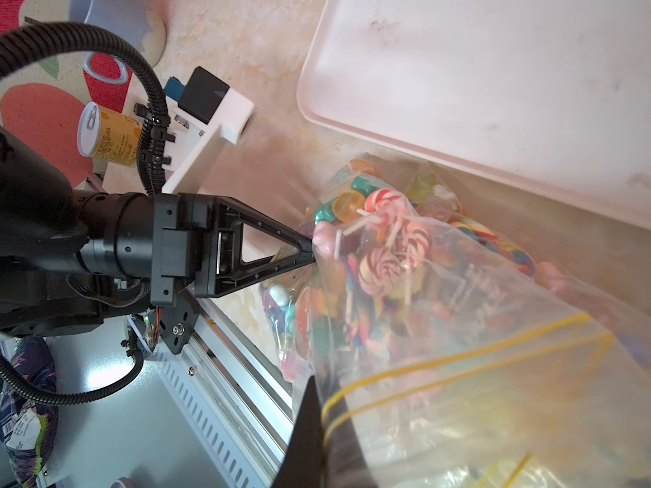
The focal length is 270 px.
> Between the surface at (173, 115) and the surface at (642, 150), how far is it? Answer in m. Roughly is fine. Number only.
0.27
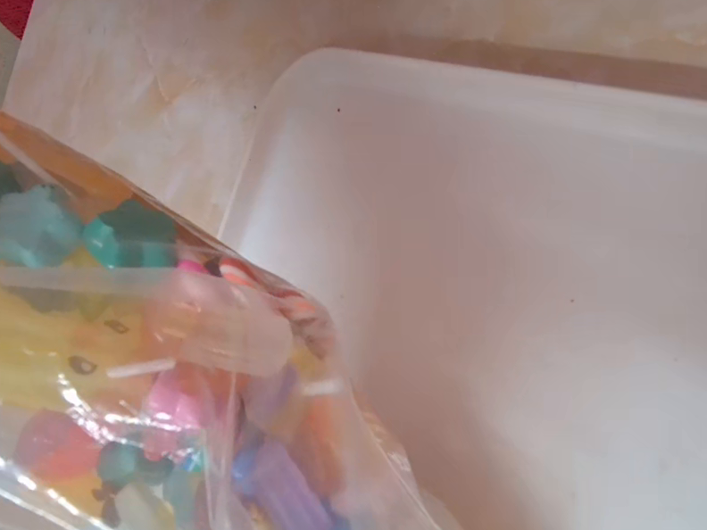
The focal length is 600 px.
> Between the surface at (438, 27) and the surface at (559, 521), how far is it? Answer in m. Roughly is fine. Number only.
0.17
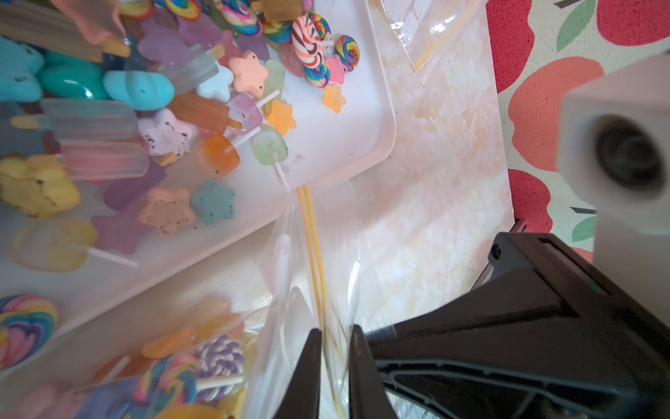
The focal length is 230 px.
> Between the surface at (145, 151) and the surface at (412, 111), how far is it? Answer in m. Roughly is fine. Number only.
0.25
